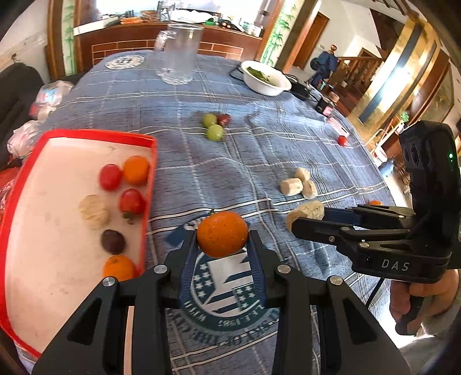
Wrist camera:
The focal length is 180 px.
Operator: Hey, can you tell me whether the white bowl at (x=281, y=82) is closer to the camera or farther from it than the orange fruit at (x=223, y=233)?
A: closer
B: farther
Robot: B
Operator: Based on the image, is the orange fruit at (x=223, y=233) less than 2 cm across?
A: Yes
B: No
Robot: B
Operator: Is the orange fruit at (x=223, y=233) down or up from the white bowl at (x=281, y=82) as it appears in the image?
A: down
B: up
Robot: A
